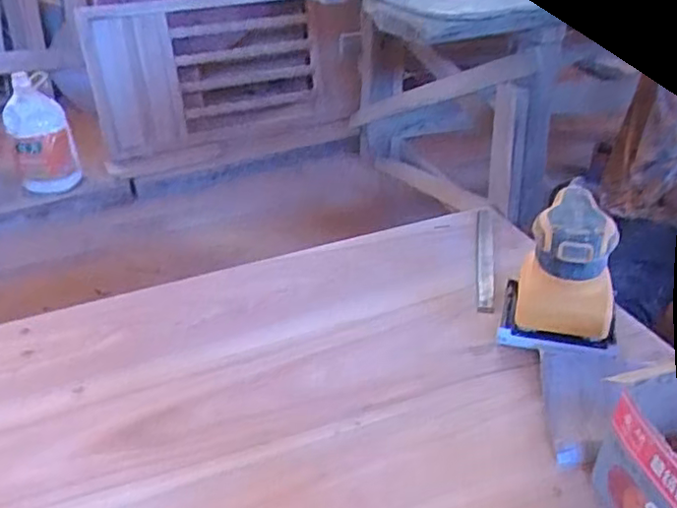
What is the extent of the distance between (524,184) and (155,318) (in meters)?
0.932

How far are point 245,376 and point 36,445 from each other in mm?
194

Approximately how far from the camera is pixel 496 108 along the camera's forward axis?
1270 millimetres

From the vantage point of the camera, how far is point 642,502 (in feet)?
1.438

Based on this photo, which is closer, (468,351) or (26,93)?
(468,351)

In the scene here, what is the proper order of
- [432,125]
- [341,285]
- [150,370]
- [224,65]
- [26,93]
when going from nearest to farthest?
1. [150,370]
2. [341,285]
3. [432,125]
4. [26,93]
5. [224,65]

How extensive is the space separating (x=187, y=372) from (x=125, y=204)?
66.54 inches

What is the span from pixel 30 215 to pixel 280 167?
0.829m

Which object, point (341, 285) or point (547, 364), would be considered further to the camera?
point (341, 285)

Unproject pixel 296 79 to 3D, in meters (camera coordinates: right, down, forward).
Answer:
(-0.161, -0.672, 2.477)

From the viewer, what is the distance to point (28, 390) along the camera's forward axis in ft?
2.089

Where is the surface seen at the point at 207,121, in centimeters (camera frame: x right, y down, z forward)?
(-52.6, -53.0, 257.5)

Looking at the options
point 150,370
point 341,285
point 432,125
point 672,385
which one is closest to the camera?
point 672,385

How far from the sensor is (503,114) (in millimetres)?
1270

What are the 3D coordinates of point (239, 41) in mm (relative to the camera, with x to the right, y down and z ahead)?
(-362, -776, 2354)

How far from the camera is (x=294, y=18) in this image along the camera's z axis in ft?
7.265

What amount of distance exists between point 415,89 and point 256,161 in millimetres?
824

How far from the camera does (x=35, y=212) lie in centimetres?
209.6

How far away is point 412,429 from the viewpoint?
0.566 m

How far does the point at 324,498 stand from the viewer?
514mm

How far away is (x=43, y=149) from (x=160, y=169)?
1.224 feet

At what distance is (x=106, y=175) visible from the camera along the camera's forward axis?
2.177m

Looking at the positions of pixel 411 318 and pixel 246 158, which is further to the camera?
pixel 246 158
